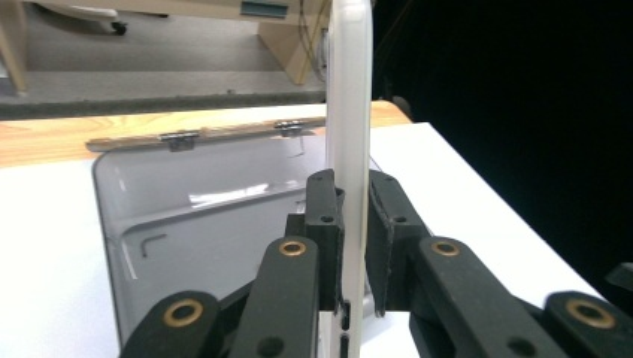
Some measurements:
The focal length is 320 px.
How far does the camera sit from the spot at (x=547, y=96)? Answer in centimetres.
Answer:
103.6 cm.
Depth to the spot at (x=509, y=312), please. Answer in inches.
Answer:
2.1 in.
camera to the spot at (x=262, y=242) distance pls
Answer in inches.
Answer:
13.0 in.
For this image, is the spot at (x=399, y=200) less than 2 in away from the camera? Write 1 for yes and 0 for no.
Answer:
0
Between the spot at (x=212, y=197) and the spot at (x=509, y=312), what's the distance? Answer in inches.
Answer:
13.0 in.
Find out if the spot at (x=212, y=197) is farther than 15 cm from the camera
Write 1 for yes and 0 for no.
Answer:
1
